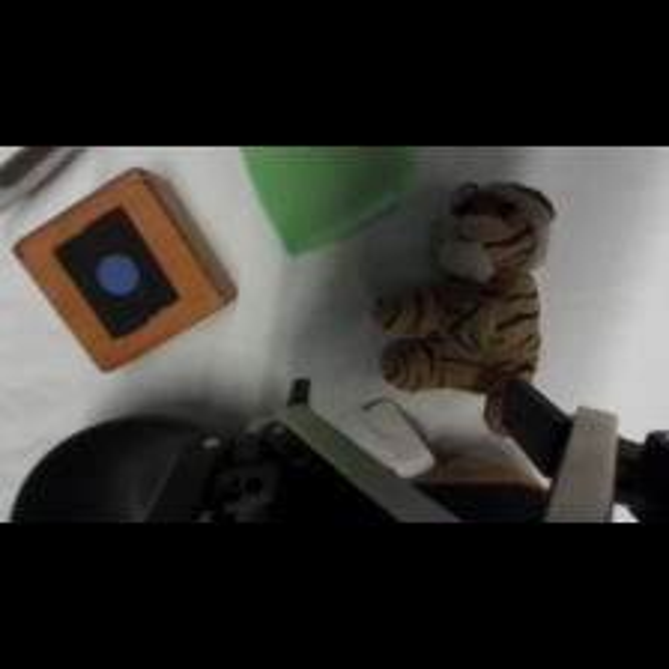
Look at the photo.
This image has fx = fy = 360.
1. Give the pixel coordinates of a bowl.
(106, 470)
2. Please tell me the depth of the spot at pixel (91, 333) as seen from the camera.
Approximately 21.3 cm.
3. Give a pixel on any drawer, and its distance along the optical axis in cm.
I can't see the drawer here.
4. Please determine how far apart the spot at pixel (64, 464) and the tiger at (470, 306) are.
Approximately 25.5 cm.
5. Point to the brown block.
(123, 270)
